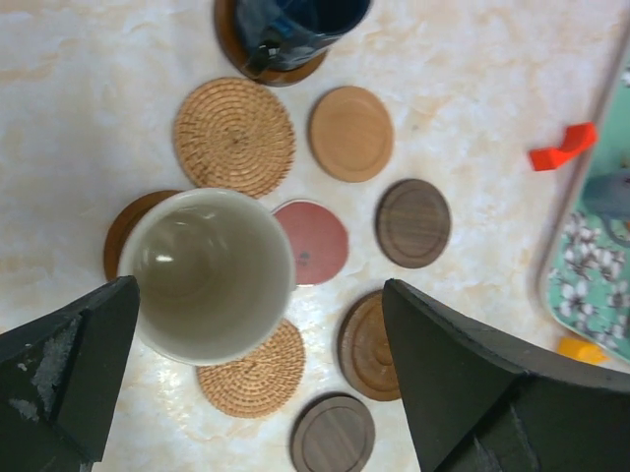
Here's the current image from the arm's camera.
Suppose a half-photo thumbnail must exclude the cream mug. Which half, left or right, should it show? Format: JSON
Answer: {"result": "right"}
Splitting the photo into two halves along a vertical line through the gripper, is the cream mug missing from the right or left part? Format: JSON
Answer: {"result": "right"}
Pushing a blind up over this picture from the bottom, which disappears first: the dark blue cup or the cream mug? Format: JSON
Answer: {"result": "the cream mug"}
